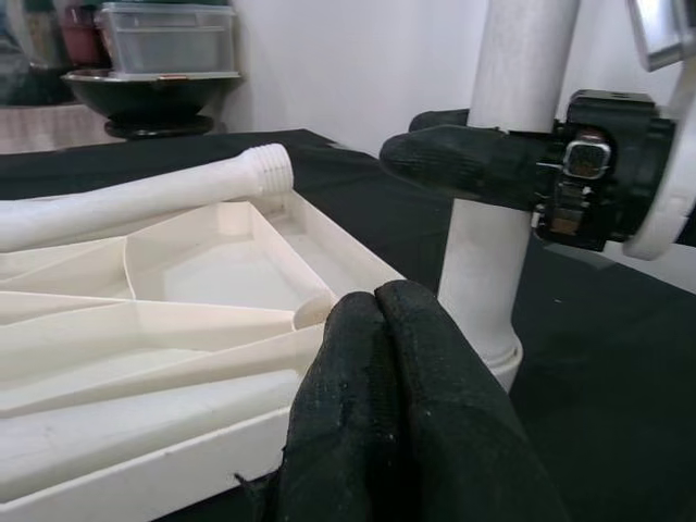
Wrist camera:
Prompt: how far away is pixel (236, 191) from the camera in this shot
Response: 38.9 cm

Prompt: Tell me how far into the scene pixel (492, 168) sits, measured from the camera.
Response: 18.2 cm

Prompt: Given pixel (293, 236) and pixel (218, 374), return the one farther from the camera.
Response: pixel (293, 236)

Prompt: Has pixel (255, 178) got more than 30 cm of space between it and the camera? Return a boolean.
Response: true

Prompt: Does the camera see pixel (271, 160) at a greater distance than pixel (474, 357)? Return a boolean.
Response: true

